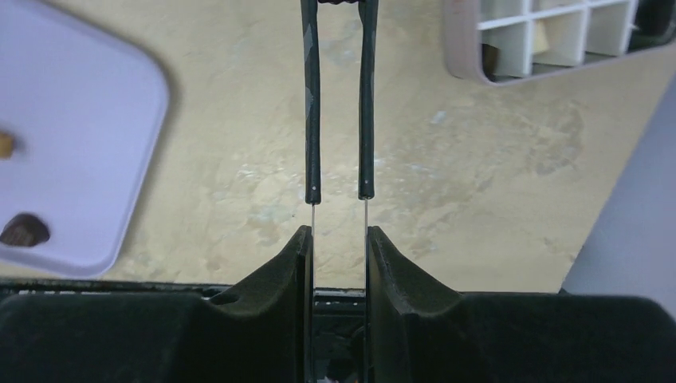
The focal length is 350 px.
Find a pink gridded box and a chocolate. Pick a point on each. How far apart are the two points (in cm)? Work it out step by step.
Pink gridded box: at (517, 40), depth ≈ 26.9 cm
Chocolate: at (26, 230), depth ≈ 28.9 cm
Difference in the image plane ≈ 43.1 cm
Depth difference = 28.9 - 26.9 = 2.0 cm
Total distance = √(difference in the image plane² + depth difference²) = √(43.1² + 2.0²) = 43.1 cm
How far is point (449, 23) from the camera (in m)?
0.283
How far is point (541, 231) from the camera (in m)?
0.415
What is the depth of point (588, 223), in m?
0.424
